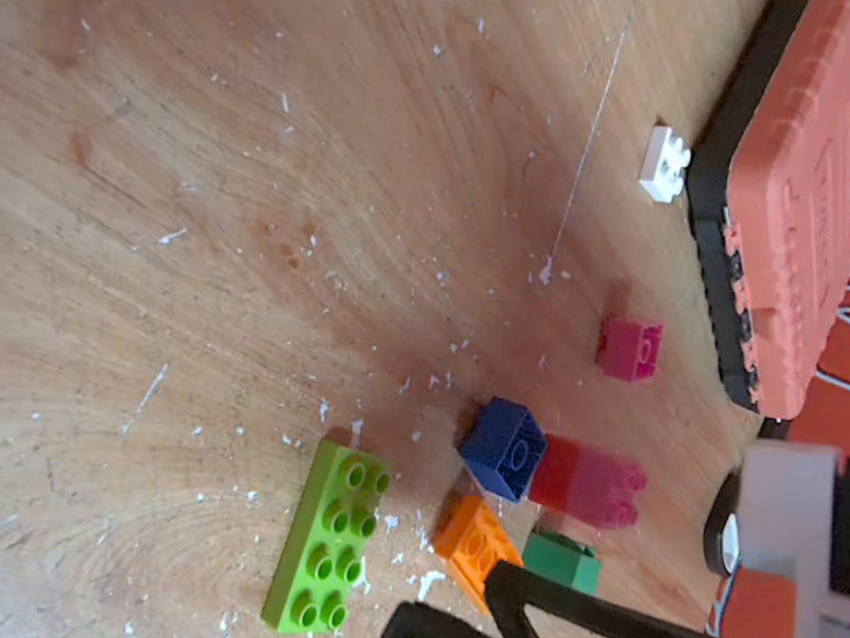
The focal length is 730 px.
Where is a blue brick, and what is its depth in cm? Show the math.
Position in the image: (504, 444)
Opposite edges: (482, 487), (527, 410)
Size in the image = sqrt((527 - 482)^2 + (487 - 410)^2) = 89 px
Actual size ≈ 3.8 cm
Depth = focal length * actual size / size in the image = 730 * 3.8 / 89 = 31.2 cm
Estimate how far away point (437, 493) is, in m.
0.326
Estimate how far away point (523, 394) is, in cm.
36.7
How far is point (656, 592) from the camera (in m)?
0.593
